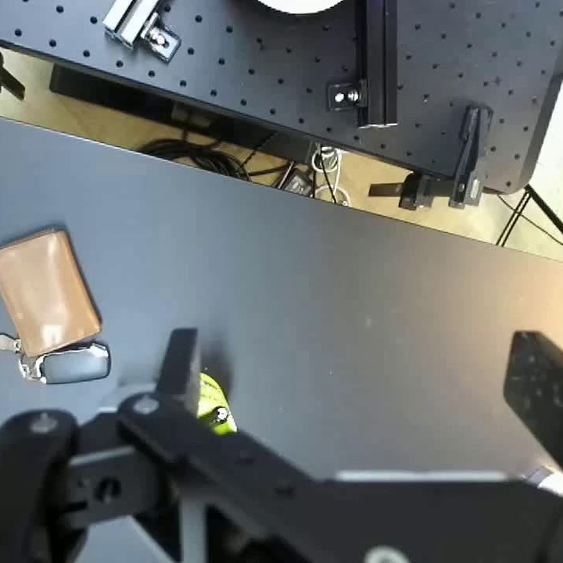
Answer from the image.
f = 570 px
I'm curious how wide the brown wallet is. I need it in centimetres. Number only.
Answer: 7.7
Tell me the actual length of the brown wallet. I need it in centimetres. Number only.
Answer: 11.4
